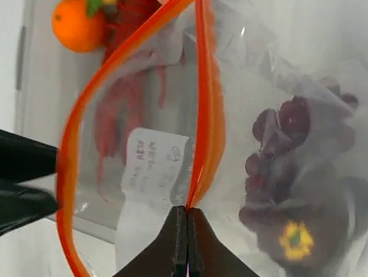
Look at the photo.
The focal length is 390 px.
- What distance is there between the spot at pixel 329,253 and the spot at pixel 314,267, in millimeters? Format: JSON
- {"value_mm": 20}
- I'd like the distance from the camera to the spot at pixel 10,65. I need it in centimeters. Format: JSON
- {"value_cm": 74.9}
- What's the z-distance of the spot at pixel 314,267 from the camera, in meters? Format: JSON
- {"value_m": 0.350}
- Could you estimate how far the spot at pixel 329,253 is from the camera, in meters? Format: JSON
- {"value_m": 0.347}
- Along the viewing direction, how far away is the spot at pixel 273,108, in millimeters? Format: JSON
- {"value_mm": 383}
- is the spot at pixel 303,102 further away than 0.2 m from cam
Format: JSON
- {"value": true}
